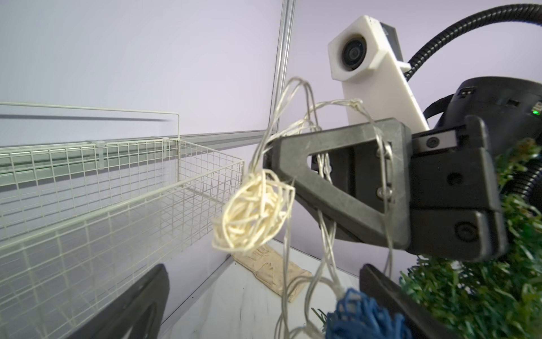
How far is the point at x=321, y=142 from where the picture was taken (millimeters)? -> Approx. 91 millimeters.
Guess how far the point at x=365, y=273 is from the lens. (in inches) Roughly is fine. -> Approx. 4 inches.
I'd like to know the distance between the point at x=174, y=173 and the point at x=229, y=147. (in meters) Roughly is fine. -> Approx. 0.18 meters.
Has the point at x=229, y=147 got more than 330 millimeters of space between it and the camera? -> Yes.
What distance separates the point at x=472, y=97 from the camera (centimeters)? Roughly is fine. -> Approx. 15 centimeters.
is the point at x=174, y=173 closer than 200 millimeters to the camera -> No.
